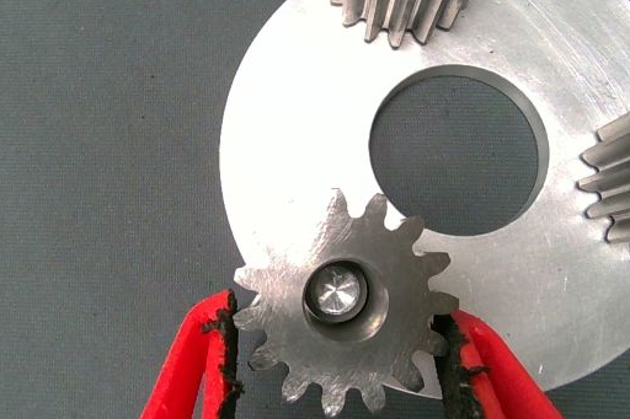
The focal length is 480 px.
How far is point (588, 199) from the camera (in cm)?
12.8
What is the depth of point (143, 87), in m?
0.150
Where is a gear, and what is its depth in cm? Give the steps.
Position in the image: (362, 353)
Edges: (307, 257), (415, 391)
Size in the image = sqrt((415 - 307)^2 + (391 - 257)^2) = 172 px
Physical size ≈ 3.1 cm
Depth = focal length * physical size / size in the image = 480 * 3.1 / 172 = 8.7 cm
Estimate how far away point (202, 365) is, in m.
0.085
